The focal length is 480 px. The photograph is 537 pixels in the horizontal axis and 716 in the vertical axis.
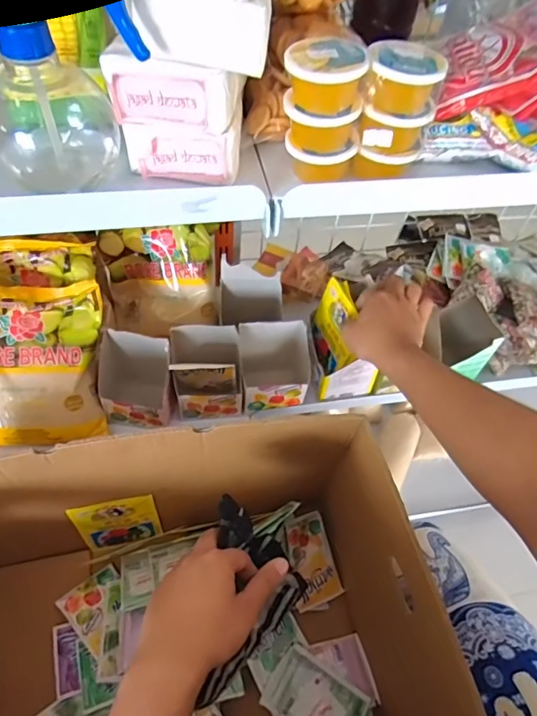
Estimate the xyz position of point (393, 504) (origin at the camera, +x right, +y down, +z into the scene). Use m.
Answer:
(0.119, 0.139, 0.453)

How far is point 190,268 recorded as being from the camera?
636mm

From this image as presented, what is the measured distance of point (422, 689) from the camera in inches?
18.27

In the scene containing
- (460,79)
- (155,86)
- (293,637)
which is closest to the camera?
(155,86)

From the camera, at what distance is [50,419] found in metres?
0.566

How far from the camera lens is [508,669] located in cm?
46.7

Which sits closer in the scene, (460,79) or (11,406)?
(460,79)

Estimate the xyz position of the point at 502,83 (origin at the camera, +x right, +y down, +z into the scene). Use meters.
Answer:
(0.186, -0.219, 0.380)

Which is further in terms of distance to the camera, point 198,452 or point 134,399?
point 134,399

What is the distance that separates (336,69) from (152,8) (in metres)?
0.121

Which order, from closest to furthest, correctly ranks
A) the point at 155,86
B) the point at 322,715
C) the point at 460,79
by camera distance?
1. the point at 155,86
2. the point at 460,79
3. the point at 322,715

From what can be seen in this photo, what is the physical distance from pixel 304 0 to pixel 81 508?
56.4 centimetres

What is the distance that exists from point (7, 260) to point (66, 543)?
38.8 centimetres

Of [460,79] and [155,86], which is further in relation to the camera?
[460,79]

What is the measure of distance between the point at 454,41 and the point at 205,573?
49.2 cm

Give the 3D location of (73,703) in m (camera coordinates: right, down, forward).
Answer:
(-0.225, 0.399, 0.551)

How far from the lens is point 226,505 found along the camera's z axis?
1.505 feet

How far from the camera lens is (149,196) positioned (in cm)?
36.2

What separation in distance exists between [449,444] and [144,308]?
434 mm

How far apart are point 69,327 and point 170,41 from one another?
0.356 metres

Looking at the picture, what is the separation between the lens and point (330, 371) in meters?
0.646

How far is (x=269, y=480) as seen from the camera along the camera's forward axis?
588 millimetres

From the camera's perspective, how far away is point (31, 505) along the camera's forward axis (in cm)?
53.7
